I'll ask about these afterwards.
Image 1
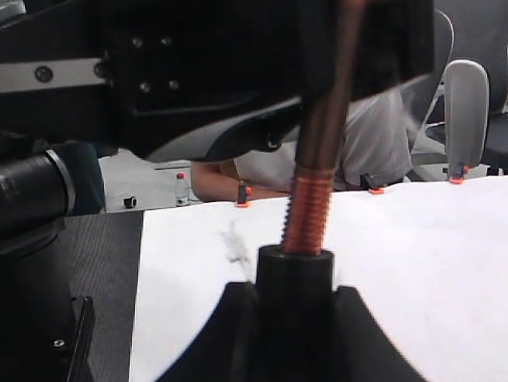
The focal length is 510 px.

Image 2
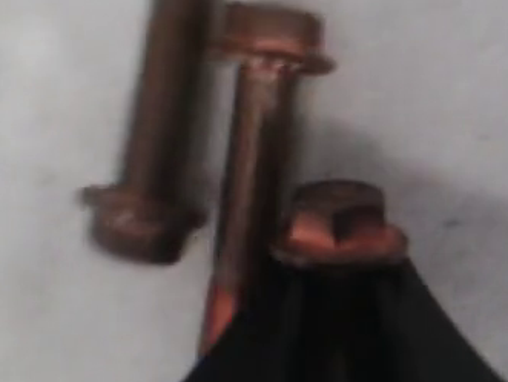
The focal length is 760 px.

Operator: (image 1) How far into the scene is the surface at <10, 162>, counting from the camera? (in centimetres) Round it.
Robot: 37 cm.
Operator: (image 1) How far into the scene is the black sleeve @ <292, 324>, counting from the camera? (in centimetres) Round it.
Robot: 11 cm.
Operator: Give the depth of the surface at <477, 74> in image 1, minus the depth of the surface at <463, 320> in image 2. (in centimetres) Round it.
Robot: 90 cm.
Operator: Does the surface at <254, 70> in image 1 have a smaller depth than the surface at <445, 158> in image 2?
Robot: Yep.
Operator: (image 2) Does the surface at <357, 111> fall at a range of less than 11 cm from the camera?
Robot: Nope.
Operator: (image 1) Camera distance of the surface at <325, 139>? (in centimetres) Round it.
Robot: 11 cm.
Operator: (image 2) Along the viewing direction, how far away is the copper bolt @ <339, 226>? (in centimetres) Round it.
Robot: 11 cm.
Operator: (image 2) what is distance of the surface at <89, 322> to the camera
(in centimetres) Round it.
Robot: 15 cm.
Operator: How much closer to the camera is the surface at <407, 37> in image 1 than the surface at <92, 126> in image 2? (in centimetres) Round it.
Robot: 4 cm.
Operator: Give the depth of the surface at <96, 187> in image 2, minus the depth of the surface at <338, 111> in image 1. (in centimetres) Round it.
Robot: 4 cm.
